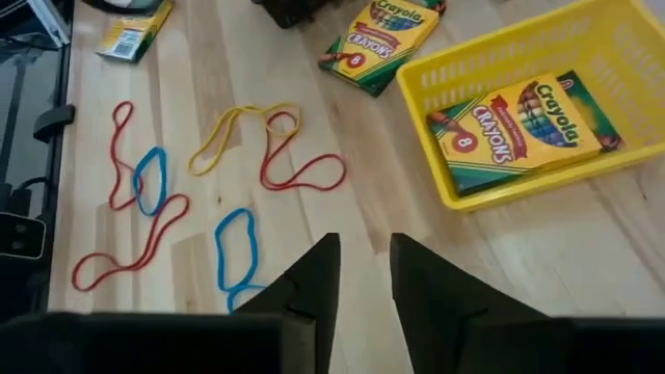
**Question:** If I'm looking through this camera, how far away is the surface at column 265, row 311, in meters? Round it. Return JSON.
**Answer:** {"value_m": 0.06}

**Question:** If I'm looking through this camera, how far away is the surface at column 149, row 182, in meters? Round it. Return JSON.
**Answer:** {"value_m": 0.35}

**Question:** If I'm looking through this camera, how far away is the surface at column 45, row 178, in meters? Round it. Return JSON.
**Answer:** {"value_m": 0.39}

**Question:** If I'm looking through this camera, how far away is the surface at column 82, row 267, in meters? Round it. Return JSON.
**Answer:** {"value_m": 0.33}

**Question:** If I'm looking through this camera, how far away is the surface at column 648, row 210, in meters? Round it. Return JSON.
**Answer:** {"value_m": 0.22}

